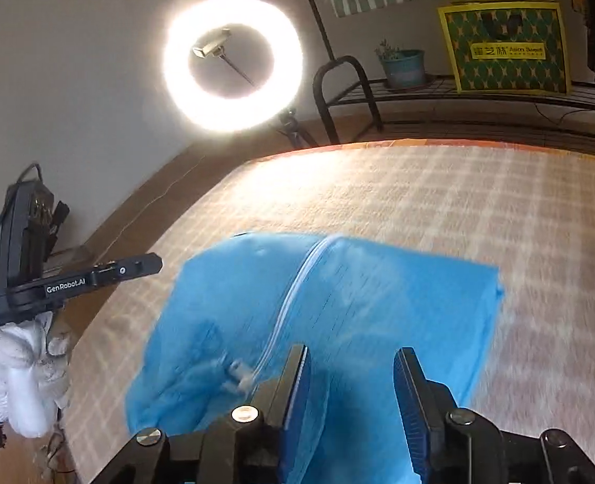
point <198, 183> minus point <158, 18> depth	-0.27 meters.
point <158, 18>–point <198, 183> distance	1.65 meters.
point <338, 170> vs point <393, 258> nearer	Point <393, 258>.
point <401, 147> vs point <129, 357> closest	Point <129, 357>.
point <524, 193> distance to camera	0.28 meters.
